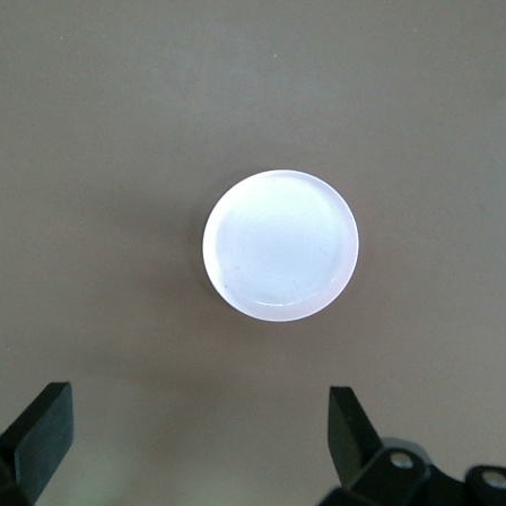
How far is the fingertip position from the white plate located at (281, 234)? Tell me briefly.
About 38.0 centimeters from the white plate.
